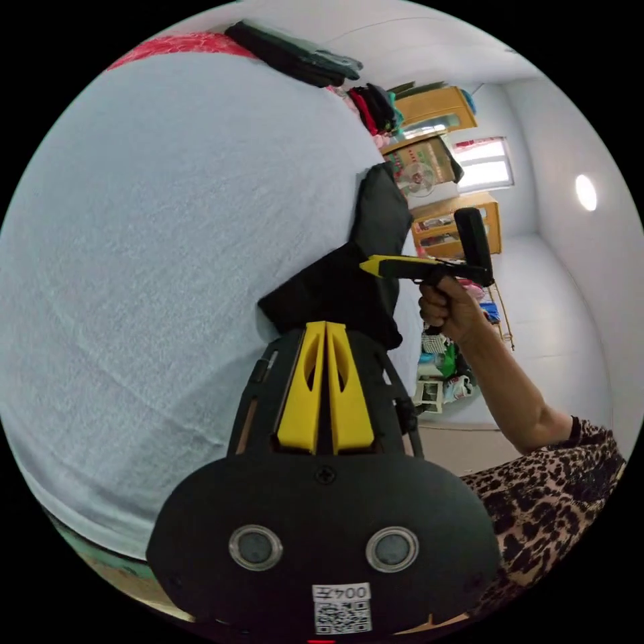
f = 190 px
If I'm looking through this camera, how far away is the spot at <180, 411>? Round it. about 0.13 m
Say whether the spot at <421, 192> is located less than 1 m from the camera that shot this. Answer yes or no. no
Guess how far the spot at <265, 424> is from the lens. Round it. about 0.07 m
